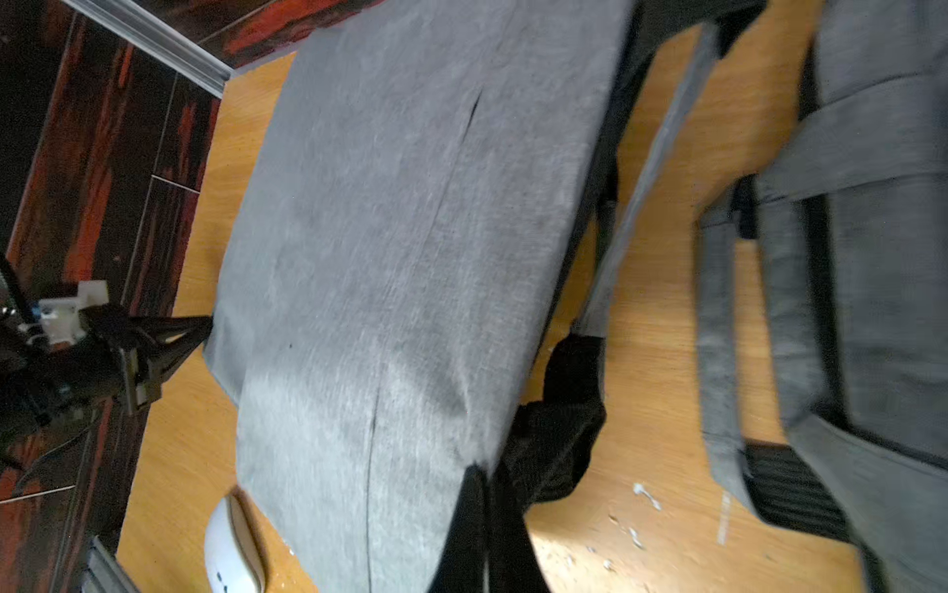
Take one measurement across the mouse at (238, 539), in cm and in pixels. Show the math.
Actual span: about 5.7 cm
Edge pixels: (204, 541), (259, 539)
Span in the image = sqrt((259 - 204)^2 + (541 - 539)^2) = 55 px
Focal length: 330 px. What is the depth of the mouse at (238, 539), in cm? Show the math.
Distance = focal length * actual span / span in the image = 330 * 5.7 / 55 = 34.2 cm
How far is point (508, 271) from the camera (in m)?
0.096
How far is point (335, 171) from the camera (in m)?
0.202
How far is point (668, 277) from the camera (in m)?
0.205
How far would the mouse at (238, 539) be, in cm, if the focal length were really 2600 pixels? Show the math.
Distance = focal length * actual span / span in the image = 2600 * 5.7 / 55 = 269.5 cm
